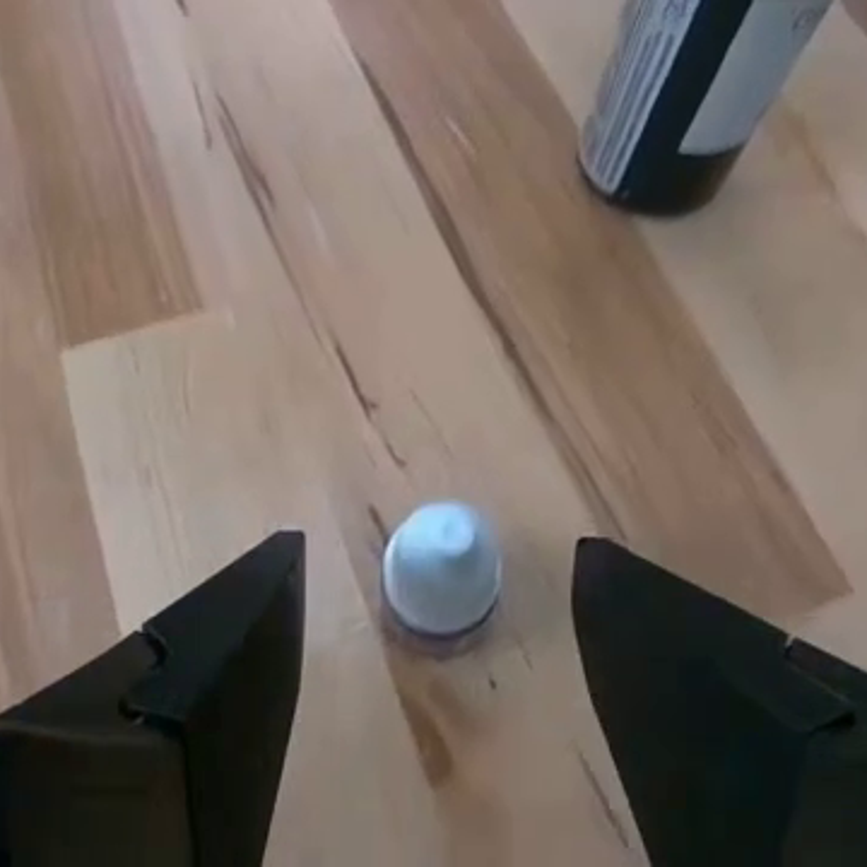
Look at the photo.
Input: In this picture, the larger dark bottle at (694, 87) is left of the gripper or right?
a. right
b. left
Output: a.
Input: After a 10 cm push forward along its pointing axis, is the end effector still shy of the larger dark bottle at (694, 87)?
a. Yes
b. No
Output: b.
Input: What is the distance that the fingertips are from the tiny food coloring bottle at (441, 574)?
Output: 1.2 cm
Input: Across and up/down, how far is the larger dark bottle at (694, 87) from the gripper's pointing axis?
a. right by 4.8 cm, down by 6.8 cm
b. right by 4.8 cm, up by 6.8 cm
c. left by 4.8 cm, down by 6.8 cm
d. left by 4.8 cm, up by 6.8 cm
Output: b.
